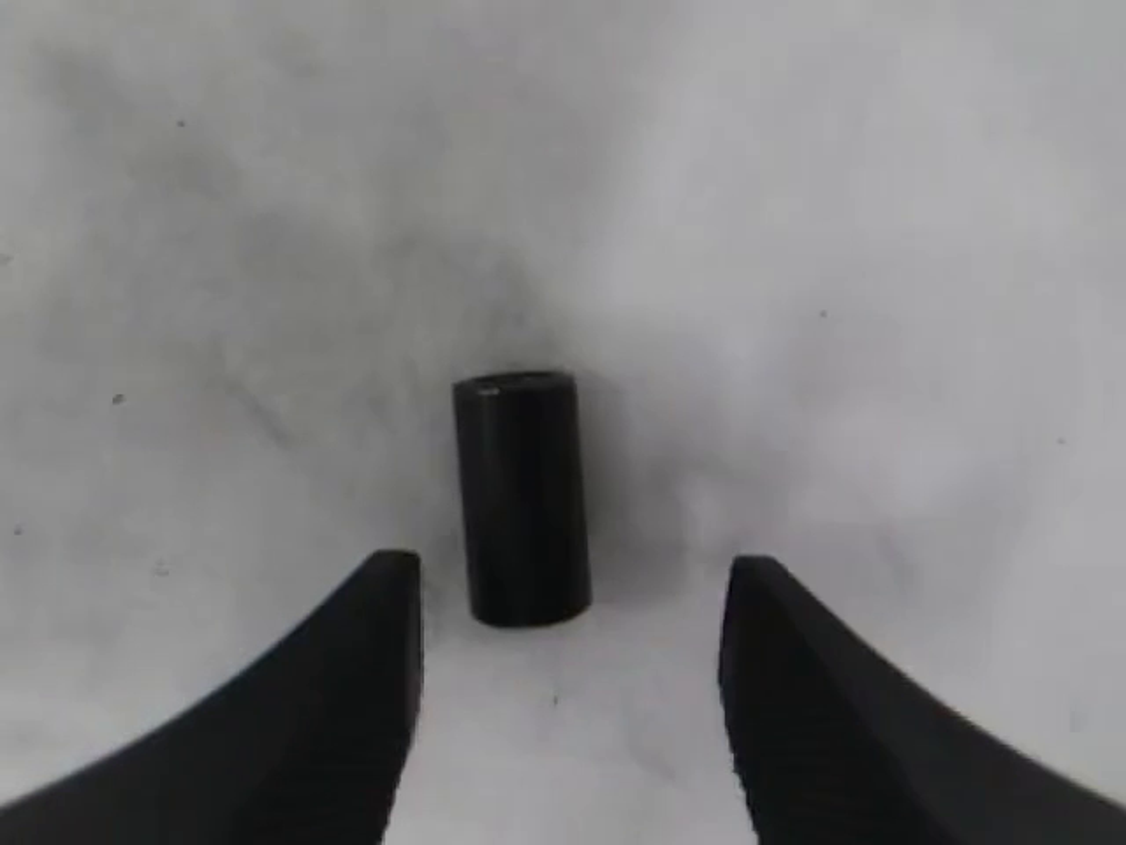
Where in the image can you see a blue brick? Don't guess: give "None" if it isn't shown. None
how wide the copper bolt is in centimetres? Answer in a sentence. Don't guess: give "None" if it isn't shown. None
